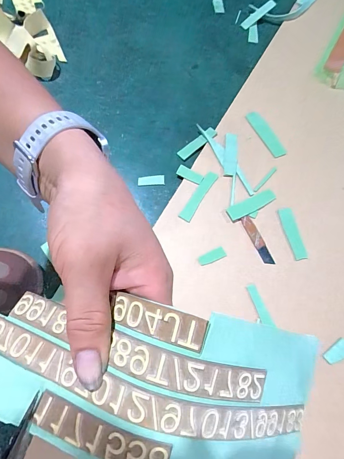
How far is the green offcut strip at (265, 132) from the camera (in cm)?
56.5
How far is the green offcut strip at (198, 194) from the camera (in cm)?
52.3
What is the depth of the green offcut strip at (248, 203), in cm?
51.7
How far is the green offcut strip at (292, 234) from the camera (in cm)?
50.4
